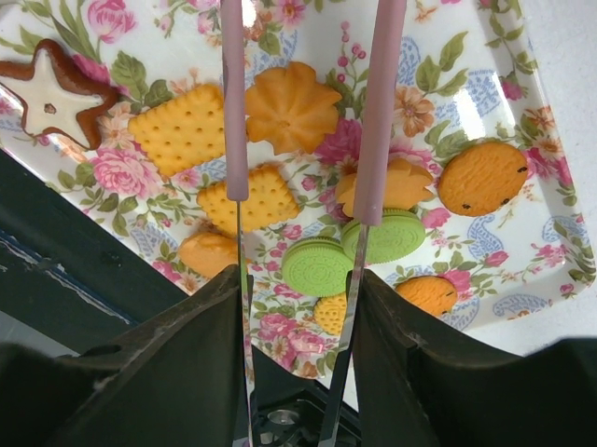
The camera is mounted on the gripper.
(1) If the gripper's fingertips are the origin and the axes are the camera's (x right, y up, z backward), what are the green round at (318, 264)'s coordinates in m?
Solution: (0.010, -0.006, -0.087)
